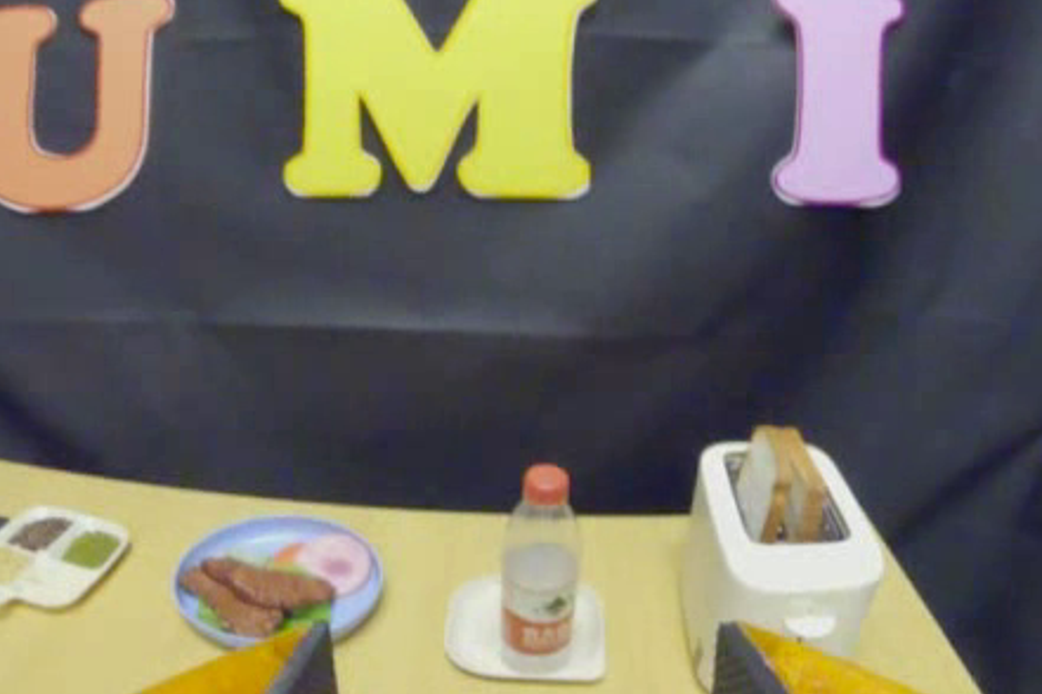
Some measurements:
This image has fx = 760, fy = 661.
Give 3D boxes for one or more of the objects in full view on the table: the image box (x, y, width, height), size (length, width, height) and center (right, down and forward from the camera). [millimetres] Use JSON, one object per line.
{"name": "white toaster", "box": [680, 441, 206, 248], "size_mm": [195, 118, 180], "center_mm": [197, 234, 580]}

